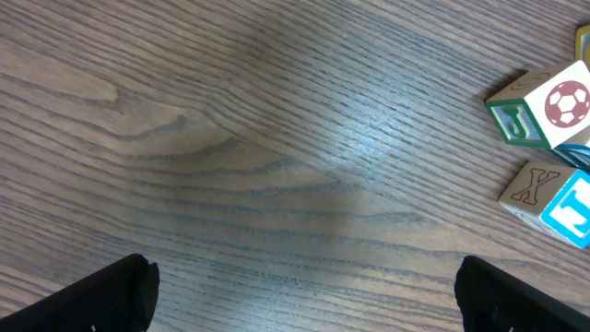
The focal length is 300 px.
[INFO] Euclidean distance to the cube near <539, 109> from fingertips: 135mm
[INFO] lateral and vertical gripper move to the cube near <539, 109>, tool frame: right: 113mm, up: 36mm
